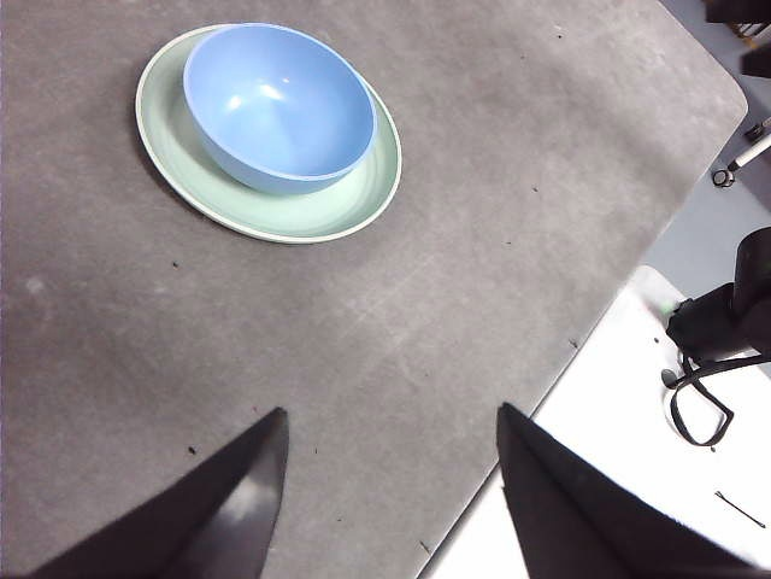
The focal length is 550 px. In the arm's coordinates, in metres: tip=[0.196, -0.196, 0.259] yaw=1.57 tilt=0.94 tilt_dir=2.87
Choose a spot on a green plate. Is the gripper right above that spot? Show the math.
Green plate: pixel (328, 214)
Where the gripper would land: (256, 542)
Error right in the image: about 0.024 m
Error up in the image: about 0.231 m
Image right, in the arm's axes = (cos(yaw), sin(yaw)) = (cos(1.57), sin(1.57)) = (0.001, 1.000)
Image up, in the arm's axes = (-sin(yaw), cos(yaw)) = (-1.000, 0.001)
Move = error right * image right + error up * image up = 0.024 * (0.001, 1.000) + 0.231 * (-1.000, 0.001) = (-0.231, 0.024) m
New position = tip + move = (0.196, -0.196) + (-0.231, 0.024) = (-0.035, -0.172) m
Distance to move = sqrt((-0.231)^2 + 0.024^2) = 0.232 m
Lined up (within 0.02 m)? 0.232 >= 0.02, so no
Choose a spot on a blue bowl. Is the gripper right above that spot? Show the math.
Blue bowl: pixel (284, 117)
Where the gripper would land: (256, 542)
Error right in the image: about -0.019 m (measured in the arm's xy plane; from this camera angle, the point appears right of the landing spot)
Error up in the image: about 0.305 m
Image right, in the arm's axes = (cos(yaw), sin(yaw)) = (cos(1.57), sin(1.57)) = (0.001, 1.000)
Image up, in the arm's axes = (-sin(yaw), cos(yaw)) = (-1.000, 0.001)
Move = error right * image right + error up * image up = -0.019 * (0.001, 1.000) + 0.305 * (-1.000, 0.001) = (-0.305, -0.019) m
New position = tip + move = (0.196, -0.196) + (-0.305, -0.019) = (-0.109, -0.215) m
Distance to move = sqrt((-0.305)^2 + (-0.019)^2) = 0.306 m
Lined up (within 0.02 m)? 0.306 >= 0.02, so no
